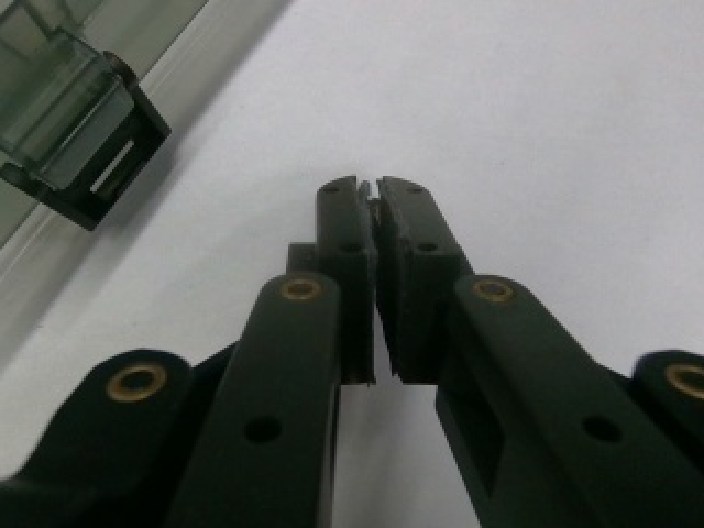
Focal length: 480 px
Compared with the point at (603, 42), is the point at (320, 328) farther from the camera? Reply YES or NO. NO
Distance from camera to the point at (269, 383): does it exceed 2.6 centimetres? Reply YES or NO. YES
Based on this photo, what's the distance between the point at (320, 328) and the point at (232, 238)? 4.4 centimetres
Estimate the camera's range to the point at (106, 342). 9.7 centimetres
distance from camera to the point at (232, 238)? 10.4 centimetres
